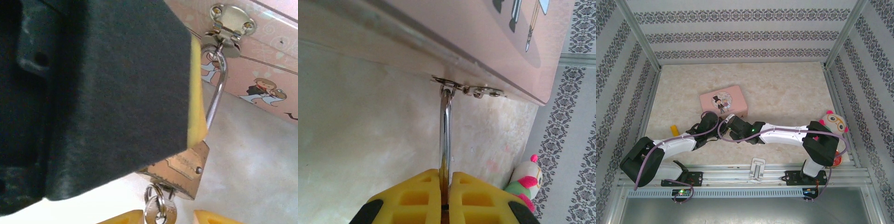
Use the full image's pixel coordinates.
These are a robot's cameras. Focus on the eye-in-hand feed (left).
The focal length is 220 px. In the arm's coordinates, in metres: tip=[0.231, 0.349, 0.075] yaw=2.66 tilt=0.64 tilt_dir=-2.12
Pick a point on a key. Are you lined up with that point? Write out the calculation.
Key: pixel (159, 215)
Going straight down, the gripper lands at: (169, 221)
Gap right in the image ≈ -0.005 m
Gap up in the image ≈ 0.002 m
Image right, in the arm's axes = (cos(yaw), sin(yaw)) = (cos(2.66), sin(2.66)) = (-0.886, 0.463)
Image up, in the arm's axes = (-sin(yaw), cos(yaw)) = (-0.463, -0.886)
Move = gap right × image right + gap up × image up = -0.005 × (-0.886, 0.463) + 0.002 × (-0.463, -0.886) = (0.004, -0.004) m
Target = tip + move = (0.231, 0.349) + (0.004, -0.004) = (0.235, 0.345) m
Distance to move = √(0.004² + (-0.004)²) = 0.006 m
Lined up (within 0.02 m)? 0.006 < 0.02, so yes
